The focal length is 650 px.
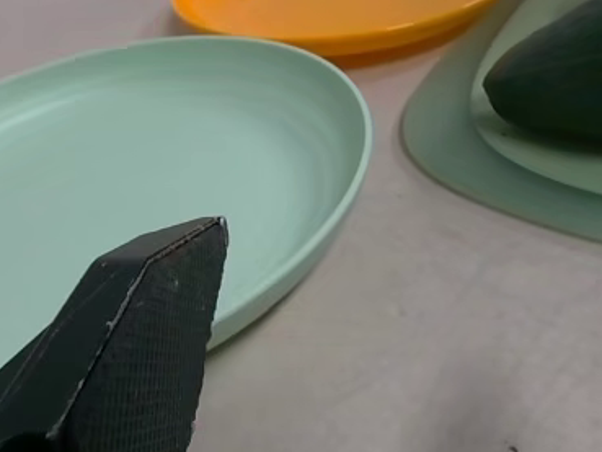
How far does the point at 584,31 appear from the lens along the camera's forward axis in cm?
18.9

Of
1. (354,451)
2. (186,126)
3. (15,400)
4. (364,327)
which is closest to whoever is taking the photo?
(15,400)

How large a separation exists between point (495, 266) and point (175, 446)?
0.412 feet

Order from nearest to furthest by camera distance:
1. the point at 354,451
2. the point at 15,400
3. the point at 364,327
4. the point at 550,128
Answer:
the point at 15,400 < the point at 354,451 < the point at 364,327 < the point at 550,128

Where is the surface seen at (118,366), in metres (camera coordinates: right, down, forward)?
(-0.018, 0.014, 0.069)

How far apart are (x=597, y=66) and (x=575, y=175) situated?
0.121 ft

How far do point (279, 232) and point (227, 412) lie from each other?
6.2 cm

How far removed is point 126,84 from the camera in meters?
0.294

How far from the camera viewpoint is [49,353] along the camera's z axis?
0.068m

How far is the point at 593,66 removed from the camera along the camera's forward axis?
18.5cm

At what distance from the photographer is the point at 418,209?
0.695ft

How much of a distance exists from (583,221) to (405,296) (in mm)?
60

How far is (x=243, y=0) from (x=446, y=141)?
184 millimetres

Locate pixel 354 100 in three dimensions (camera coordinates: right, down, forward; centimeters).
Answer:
(1.9, -4.5, 22.8)

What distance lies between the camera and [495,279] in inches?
7.19

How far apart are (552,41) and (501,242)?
0.068m

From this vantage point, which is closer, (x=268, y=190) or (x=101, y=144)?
(x=268, y=190)

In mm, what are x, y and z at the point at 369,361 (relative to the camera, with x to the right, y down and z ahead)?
(18, 35, 171)

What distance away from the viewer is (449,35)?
0.293 m

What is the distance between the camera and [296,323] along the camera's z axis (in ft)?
0.609

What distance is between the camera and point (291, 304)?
0.191 m

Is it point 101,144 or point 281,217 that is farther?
point 101,144

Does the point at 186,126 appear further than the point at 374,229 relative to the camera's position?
Yes
